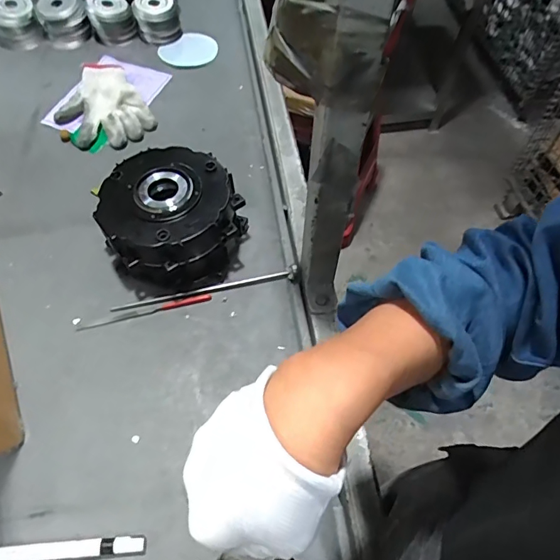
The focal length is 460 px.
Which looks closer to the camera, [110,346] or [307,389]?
[307,389]

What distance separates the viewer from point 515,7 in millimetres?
1834

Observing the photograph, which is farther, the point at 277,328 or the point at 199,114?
the point at 199,114

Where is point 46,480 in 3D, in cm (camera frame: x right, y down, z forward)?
(-25.4, 21.8, 50.0)

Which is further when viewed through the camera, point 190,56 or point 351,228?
point 351,228

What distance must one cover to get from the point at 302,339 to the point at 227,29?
27.43 inches

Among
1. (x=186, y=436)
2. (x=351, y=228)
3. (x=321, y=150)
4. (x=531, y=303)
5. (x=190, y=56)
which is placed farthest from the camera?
(x=351, y=228)

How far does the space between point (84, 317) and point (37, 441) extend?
0.16 metres

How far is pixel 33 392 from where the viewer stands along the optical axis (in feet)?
1.79

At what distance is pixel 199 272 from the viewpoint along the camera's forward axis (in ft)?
2.05

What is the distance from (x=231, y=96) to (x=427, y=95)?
1.32 meters

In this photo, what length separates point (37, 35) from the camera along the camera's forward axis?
908mm

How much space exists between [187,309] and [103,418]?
0.538ft

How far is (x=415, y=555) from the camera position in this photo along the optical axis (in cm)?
37.4

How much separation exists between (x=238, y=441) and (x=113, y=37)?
0.93 m

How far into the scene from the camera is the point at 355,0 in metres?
0.30

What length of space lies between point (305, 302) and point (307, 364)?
1.257 ft

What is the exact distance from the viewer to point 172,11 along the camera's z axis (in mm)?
884

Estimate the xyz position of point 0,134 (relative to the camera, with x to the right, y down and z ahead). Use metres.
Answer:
(-0.468, -0.244, 0.771)

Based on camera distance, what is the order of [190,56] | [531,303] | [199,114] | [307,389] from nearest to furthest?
1. [307,389]
2. [531,303]
3. [199,114]
4. [190,56]

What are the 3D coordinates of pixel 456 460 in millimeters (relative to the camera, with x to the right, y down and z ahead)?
(177, 181, 461)

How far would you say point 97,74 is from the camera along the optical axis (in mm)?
829

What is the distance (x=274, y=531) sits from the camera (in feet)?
0.71
